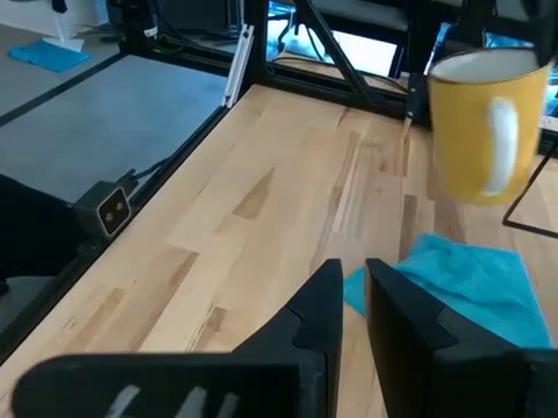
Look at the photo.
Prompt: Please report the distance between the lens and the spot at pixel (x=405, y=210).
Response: 517 mm.

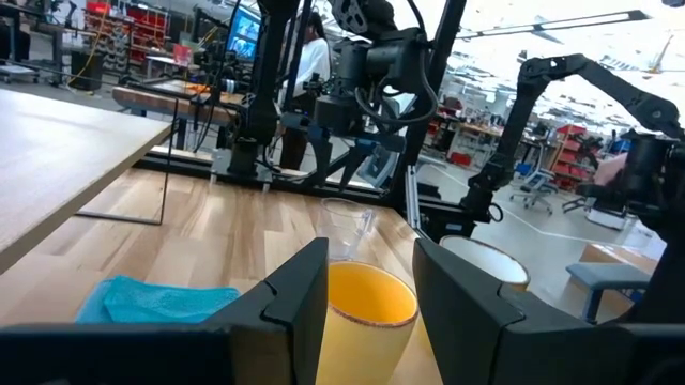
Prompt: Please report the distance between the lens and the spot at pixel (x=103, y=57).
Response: 3805 mm.

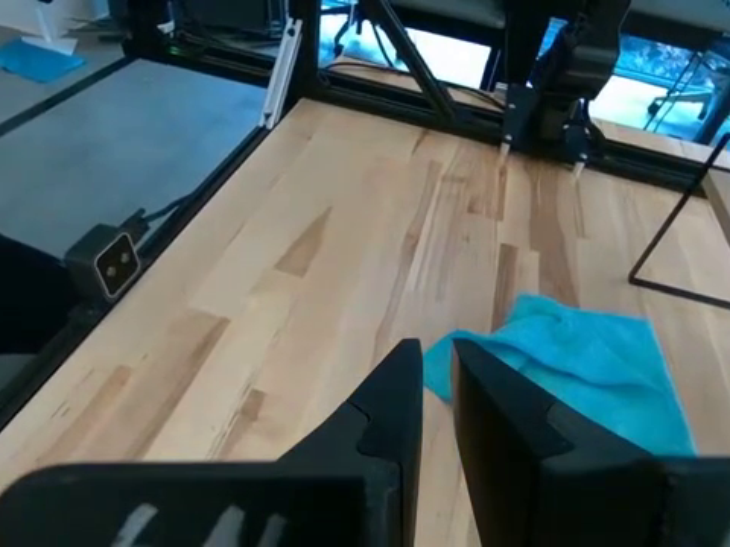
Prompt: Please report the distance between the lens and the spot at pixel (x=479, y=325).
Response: 456 mm.

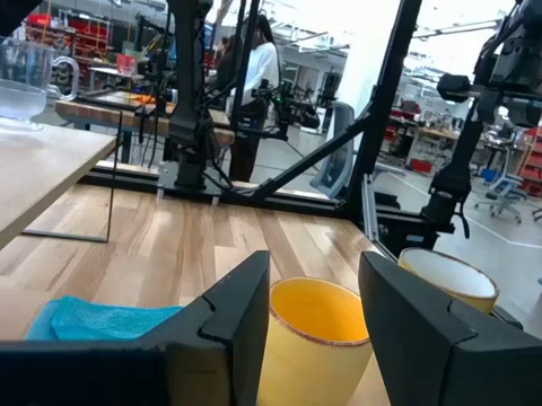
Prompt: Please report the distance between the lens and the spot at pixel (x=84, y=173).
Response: 355 mm.

